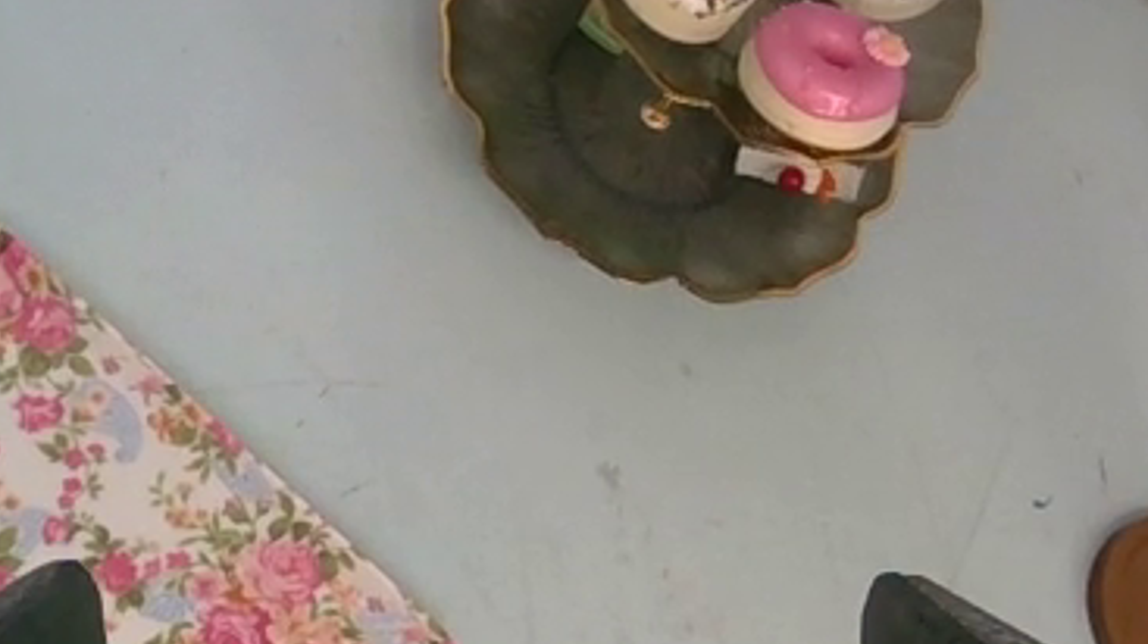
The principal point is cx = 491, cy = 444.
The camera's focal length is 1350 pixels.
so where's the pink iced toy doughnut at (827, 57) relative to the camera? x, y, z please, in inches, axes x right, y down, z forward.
5.4, -6.2, 21.5

